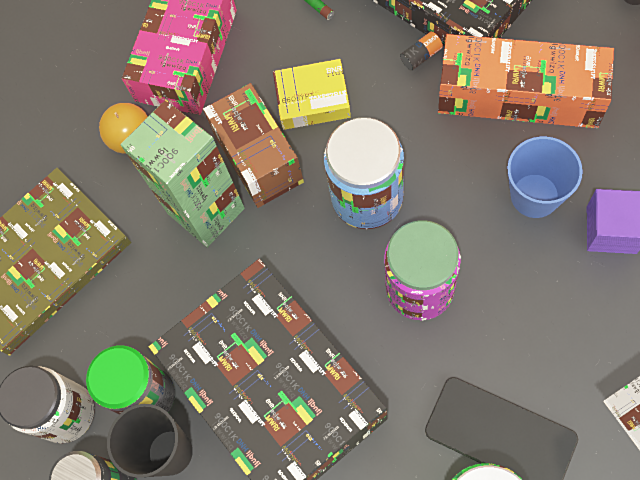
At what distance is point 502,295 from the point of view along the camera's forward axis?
3.344ft

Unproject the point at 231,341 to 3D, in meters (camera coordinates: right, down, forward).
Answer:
(-0.095, 0.109, 0.942)

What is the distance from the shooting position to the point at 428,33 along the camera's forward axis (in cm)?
112.2

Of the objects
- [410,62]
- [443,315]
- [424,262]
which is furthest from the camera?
[410,62]

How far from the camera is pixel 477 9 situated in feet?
3.575

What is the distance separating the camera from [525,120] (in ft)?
3.570

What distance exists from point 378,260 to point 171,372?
0.281m

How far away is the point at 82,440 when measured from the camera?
1.004 meters

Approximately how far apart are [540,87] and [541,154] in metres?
0.079

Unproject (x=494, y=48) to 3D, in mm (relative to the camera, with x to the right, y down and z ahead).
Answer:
(209, -230, 1047)

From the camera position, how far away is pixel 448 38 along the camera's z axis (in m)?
1.057

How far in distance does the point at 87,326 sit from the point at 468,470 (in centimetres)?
48.9

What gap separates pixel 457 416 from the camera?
96.9 cm

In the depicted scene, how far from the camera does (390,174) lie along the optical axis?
941 millimetres

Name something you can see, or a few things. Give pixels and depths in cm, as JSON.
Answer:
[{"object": "jar", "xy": [421, 269], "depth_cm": 90.2}]

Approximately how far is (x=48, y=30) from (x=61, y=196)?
26.5 centimetres

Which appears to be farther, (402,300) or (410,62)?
(410,62)

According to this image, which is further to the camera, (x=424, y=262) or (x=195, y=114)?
(x=195, y=114)
